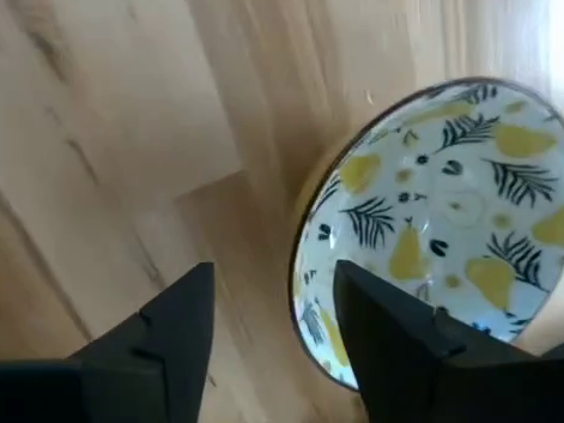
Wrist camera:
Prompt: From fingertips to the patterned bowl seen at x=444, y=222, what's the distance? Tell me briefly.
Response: The distance from the fingertips to the patterned bowl seen at x=444, y=222 is 0.103 meters.

